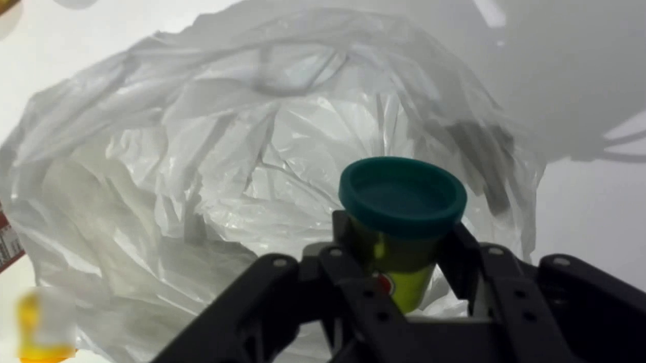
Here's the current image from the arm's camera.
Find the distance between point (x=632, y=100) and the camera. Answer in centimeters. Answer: 25 cm.
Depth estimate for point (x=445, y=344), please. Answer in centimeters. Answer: 9 cm.
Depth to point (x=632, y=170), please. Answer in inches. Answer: 11 in.
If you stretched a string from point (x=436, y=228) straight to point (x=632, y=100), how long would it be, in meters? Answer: 0.22 m.
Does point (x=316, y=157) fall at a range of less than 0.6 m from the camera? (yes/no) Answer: Yes.
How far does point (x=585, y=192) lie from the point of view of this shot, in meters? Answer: 0.29 m.
